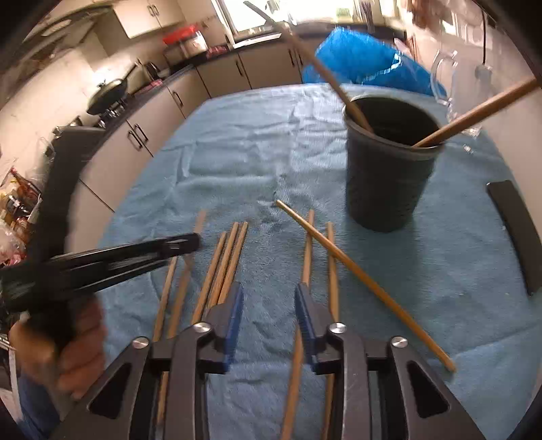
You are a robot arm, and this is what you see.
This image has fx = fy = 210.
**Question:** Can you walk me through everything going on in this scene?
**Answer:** Several thin wooden sticks lie on a table with a blue cloth, beside a dark cup that has more sticks poking out of it. A hand holds a black device at the left, and dark gripper fingers reach in from the bottom edge. Behind the table is a kitchen with pale cabinets, a dark counter and a pan, and a bright blue plastic bag sits at the far end of the table.

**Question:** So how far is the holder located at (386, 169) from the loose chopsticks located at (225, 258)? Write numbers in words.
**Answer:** sixteen centimetres

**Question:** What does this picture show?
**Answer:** It shows a gripper's view of thin wooden sticks scattered on a blue-covered table next to a dark cup, in a kitchen.

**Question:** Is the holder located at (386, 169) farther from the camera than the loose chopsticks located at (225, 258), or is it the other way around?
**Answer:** the loose chopsticks

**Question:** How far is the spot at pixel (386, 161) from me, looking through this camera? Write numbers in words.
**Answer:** eleven centimetres

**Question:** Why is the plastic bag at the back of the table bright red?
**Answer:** The plastic bag at the back is actually bright blue, not red.

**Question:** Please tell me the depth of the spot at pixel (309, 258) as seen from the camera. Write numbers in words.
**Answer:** eighteen centimetres

